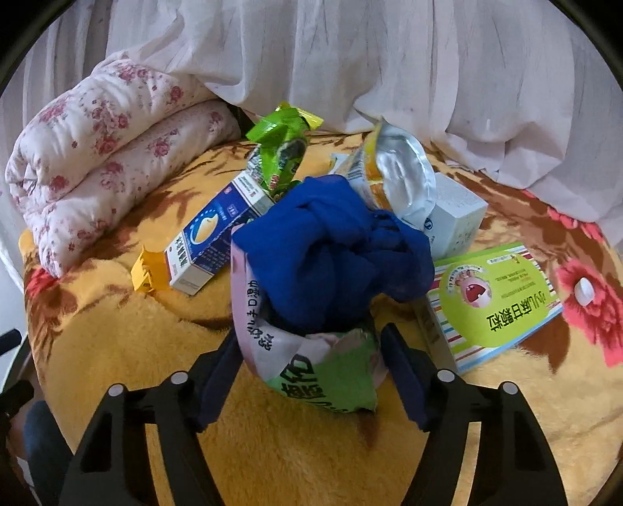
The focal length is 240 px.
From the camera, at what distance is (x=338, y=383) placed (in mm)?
90

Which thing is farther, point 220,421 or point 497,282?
point 497,282

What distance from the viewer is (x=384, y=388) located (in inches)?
5.07

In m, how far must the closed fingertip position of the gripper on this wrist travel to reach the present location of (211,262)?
0.114

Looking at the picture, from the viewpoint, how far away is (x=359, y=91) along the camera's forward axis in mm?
367

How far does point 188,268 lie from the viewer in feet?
0.590

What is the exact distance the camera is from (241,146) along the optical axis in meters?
0.455

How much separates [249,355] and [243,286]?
0.094 ft

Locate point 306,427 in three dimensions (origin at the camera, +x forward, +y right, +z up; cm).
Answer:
(10.9, -0.4, -8.5)

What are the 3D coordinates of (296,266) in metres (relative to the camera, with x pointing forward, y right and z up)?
(0.092, -0.006, 0.001)

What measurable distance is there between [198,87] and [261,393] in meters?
0.549

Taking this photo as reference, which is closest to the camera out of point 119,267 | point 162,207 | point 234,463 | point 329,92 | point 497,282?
point 234,463

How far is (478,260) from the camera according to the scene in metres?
0.163

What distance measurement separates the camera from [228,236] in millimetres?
182

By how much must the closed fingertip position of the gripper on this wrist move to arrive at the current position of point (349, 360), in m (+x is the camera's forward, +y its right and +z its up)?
(-0.041, 0.013, 0.001)

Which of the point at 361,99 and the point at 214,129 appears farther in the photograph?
the point at 214,129

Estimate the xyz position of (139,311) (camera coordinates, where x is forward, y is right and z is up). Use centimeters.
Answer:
(16.5, -15.1, -3.7)

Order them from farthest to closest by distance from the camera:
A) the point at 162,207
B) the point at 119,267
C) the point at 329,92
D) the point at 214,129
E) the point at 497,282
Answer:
the point at 214,129 > the point at 329,92 > the point at 162,207 > the point at 119,267 > the point at 497,282

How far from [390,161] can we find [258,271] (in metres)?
0.089

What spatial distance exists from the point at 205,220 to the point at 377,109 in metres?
0.390

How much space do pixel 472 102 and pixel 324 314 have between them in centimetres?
43.3

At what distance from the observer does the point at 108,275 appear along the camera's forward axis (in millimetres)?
201

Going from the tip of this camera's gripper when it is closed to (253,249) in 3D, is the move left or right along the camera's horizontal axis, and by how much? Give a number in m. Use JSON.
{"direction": "left", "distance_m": 0.027}

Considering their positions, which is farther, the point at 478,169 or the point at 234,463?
the point at 478,169

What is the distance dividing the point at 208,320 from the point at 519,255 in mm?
282

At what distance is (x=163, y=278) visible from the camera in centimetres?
19.1

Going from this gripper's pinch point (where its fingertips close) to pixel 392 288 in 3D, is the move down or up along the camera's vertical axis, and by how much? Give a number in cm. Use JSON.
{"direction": "up", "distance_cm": 2.7}
